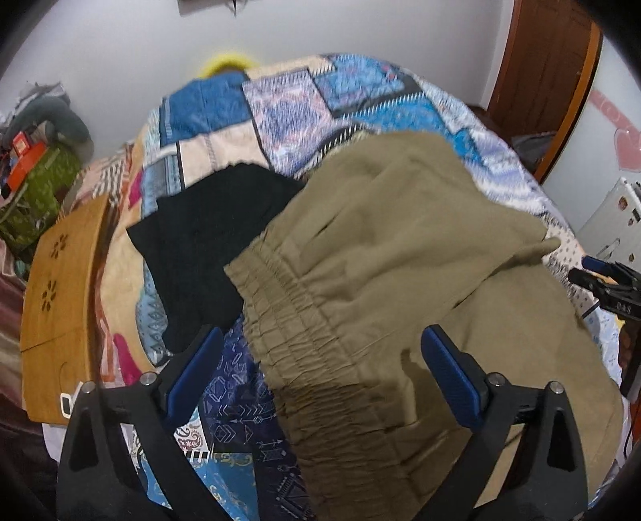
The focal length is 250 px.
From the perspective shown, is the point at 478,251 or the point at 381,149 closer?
the point at 478,251

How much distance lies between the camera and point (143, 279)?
0.274 meters

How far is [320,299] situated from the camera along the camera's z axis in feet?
0.543

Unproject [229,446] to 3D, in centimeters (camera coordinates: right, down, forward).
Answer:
(-6.7, 13.6, 13.0)

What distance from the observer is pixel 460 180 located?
0.280 meters

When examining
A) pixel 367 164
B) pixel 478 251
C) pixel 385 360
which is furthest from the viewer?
pixel 367 164

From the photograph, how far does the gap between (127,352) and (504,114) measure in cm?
257.0

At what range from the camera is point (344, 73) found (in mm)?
469

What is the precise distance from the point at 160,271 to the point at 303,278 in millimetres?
225

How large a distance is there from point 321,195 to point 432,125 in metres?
0.385

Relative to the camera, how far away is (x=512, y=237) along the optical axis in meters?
0.175

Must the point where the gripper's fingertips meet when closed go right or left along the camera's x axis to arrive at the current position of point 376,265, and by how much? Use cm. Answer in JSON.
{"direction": "right", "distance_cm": 3.7}

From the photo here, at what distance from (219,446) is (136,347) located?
0.535ft

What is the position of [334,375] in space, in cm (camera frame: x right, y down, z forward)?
(0.7, 6.8, 13.2)

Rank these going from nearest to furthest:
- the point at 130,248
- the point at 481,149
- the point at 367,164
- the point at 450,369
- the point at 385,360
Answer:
the point at 450,369, the point at 385,360, the point at 367,164, the point at 130,248, the point at 481,149

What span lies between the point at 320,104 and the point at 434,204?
1.422ft

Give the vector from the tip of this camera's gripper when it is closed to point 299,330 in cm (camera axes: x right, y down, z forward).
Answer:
(-1.5, 1.2, 2.6)

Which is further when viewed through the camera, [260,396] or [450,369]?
[260,396]

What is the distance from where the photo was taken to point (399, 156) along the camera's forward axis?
21.6cm

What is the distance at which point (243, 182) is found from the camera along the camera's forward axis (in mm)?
365

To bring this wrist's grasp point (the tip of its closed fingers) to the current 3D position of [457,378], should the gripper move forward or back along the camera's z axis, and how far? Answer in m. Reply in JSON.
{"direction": "back", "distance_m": 0.059}

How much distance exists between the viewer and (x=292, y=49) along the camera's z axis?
37.31 inches

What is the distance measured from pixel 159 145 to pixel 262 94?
253 millimetres

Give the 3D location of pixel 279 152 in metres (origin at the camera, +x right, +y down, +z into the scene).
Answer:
(-0.079, -0.196, 0.422)

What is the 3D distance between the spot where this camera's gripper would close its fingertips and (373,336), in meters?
0.035

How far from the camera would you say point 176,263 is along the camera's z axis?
0.285m

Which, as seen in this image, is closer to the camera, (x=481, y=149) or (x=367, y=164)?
(x=367, y=164)
